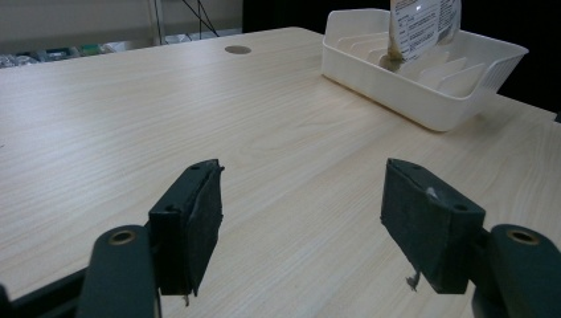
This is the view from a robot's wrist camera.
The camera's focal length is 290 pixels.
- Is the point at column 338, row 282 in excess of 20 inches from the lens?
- No.
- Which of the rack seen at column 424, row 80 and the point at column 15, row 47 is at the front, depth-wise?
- The rack seen at column 424, row 80.
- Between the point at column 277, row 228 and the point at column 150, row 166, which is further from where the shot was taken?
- The point at column 150, row 166.
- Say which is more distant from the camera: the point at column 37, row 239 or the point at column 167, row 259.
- The point at column 37, row 239.
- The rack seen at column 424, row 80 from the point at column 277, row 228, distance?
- 10.4 inches.
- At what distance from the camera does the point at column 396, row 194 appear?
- 3.6 inches.
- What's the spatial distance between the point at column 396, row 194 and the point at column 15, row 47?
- 65.3 inches.
